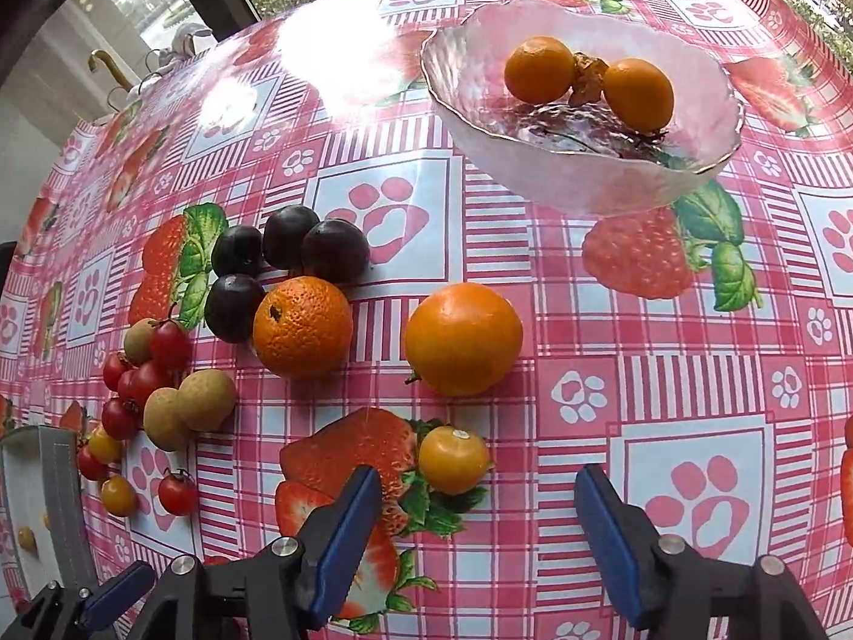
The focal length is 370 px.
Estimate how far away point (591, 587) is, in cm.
11.8
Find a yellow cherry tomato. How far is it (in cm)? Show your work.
Pixel: (453, 457)
Endpoints: (427, 433), (477, 483)
Size in pixels = sqrt((477 - 427)**2 + (483 - 433)**2) = 71 px
Actual size ~ 2.2 cm
Distance from the camera = focal length * actual size / size in pixels = 370 * 2.2 / 71 = 11.5 cm
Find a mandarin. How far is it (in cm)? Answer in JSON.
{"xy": [301, 325], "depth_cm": 11.0}
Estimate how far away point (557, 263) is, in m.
0.14
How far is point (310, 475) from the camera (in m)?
0.13
